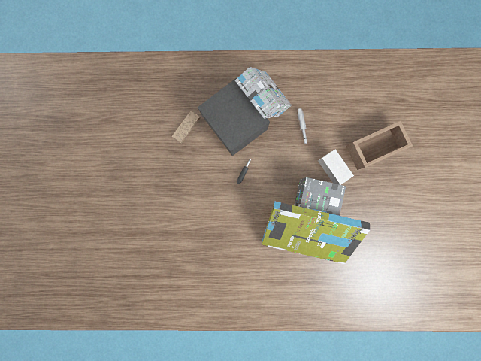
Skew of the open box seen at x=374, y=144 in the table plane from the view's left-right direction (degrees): 24°
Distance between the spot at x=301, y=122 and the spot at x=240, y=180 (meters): 0.17m
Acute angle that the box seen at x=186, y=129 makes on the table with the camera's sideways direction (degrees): 54°
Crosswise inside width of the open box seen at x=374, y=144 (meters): 0.04m
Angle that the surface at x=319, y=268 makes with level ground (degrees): 0°
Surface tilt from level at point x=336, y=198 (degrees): 0°
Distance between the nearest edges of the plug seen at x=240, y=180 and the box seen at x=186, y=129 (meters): 0.13m
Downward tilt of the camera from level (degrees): 87°
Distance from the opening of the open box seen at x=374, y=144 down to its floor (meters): 0.04m
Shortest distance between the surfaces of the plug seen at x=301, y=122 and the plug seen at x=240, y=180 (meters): 0.11m
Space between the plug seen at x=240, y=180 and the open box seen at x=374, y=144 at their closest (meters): 0.20m
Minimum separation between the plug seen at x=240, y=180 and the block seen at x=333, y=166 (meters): 0.14m
